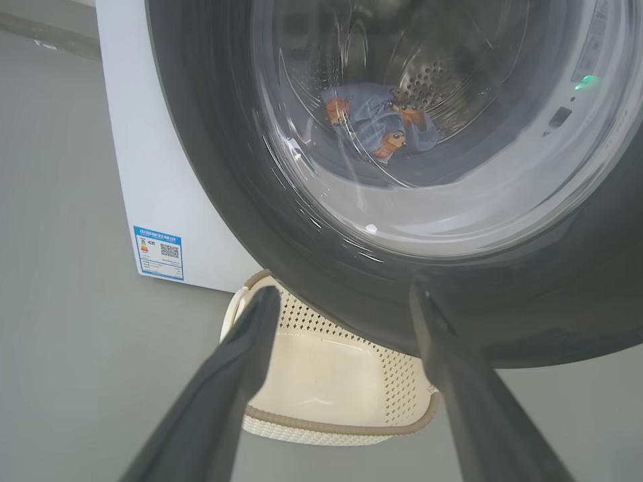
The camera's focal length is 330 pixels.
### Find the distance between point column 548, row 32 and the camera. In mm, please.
283

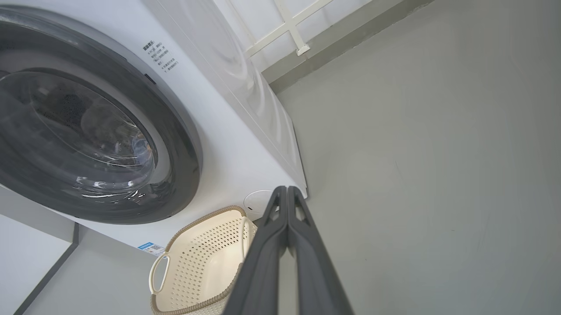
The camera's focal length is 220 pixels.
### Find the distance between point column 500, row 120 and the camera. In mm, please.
422

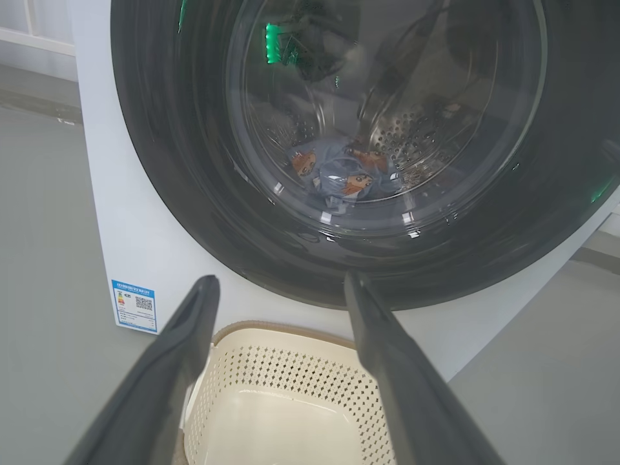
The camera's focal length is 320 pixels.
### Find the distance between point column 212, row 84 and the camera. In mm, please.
282

